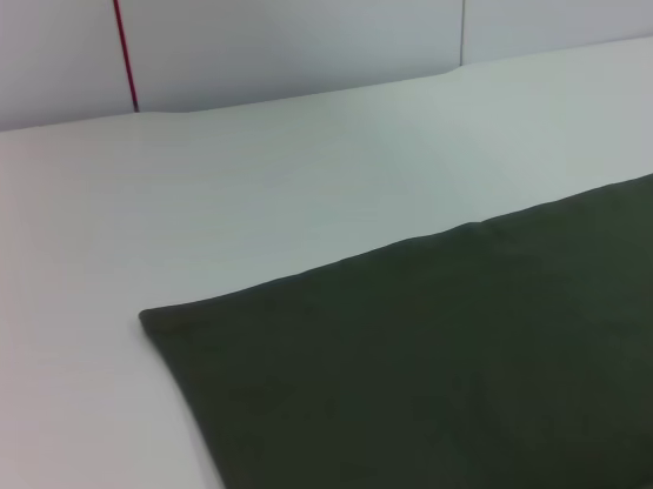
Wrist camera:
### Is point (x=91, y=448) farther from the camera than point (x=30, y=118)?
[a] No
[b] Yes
[a]

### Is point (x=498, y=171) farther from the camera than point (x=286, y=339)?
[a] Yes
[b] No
[a]

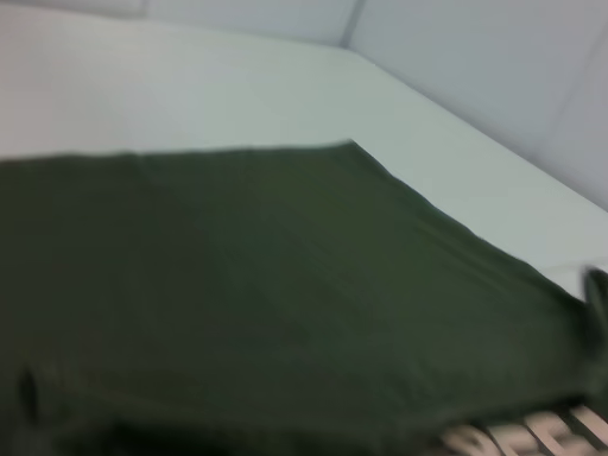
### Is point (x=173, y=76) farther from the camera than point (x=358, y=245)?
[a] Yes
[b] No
[a]

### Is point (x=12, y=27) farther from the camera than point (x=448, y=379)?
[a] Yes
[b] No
[a]

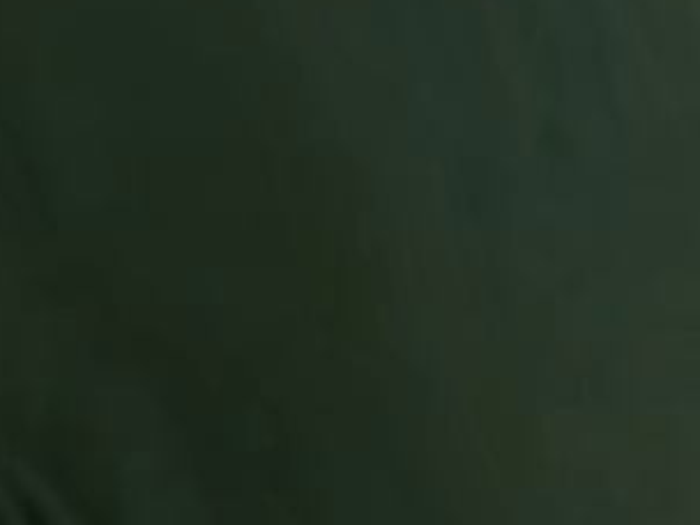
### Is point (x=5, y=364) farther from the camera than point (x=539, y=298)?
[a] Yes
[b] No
[b]

